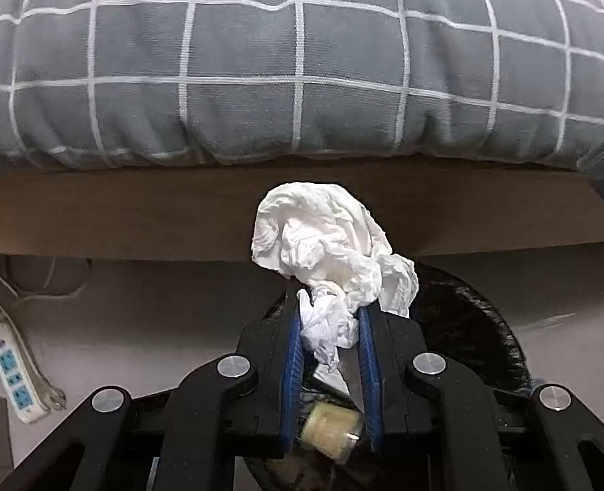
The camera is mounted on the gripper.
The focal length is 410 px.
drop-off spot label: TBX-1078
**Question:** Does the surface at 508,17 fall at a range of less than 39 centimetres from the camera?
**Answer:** yes

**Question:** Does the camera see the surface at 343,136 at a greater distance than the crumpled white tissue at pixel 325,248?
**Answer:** yes

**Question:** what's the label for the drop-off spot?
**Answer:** TBX-1078

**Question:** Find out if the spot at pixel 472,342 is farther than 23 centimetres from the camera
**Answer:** yes

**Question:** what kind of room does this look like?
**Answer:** probably a bedroom

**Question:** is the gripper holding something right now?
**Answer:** yes, it's got something pinched between its jaws.

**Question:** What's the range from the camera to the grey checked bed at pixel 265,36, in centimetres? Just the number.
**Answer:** 15.3

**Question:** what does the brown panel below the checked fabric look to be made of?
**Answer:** wood, by the look of it

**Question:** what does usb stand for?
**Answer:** universal serial bus

